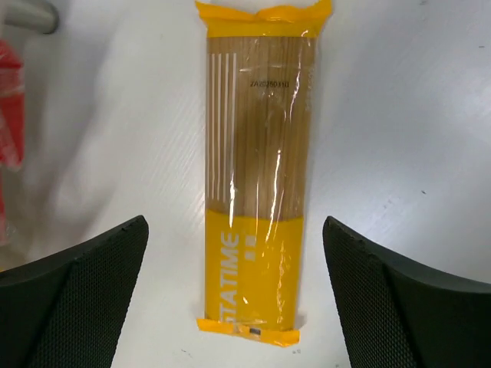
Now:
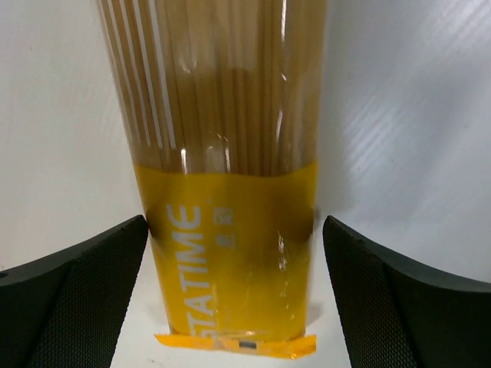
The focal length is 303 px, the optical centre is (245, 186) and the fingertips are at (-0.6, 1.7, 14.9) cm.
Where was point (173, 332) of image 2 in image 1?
[208, 318]
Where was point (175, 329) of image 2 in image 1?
[209, 316]
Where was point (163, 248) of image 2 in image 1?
[213, 257]
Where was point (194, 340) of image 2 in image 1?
[221, 324]
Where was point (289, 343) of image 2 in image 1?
[282, 333]
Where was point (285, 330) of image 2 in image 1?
[280, 323]
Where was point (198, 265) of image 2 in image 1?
[232, 270]
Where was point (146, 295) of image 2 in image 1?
[190, 295]
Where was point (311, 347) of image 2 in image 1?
[296, 339]
